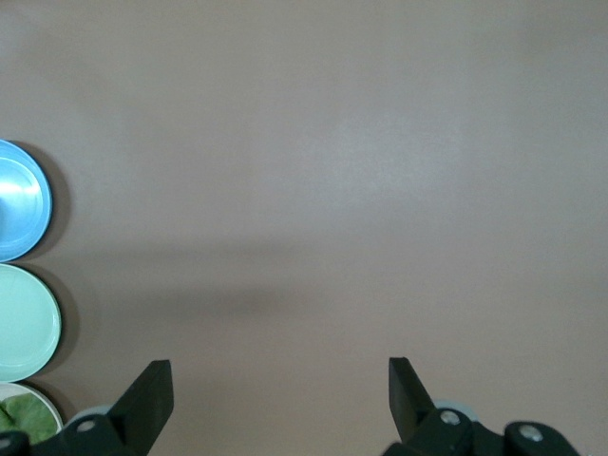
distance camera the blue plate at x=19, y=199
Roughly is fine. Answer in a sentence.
In camera coordinates, the blue plate at x=19, y=199 has a depth of 58 centimetres.
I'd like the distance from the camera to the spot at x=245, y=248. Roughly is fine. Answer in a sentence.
From the lens, the spot at x=245, y=248 is about 60 centimetres away.
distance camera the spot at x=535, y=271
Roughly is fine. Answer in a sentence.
From the lens, the spot at x=535, y=271 is about 59 centimetres away.
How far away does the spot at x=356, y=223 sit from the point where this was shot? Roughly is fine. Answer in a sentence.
The z-distance from the camera to the spot at x=356, y=223 is 59 centimetres.
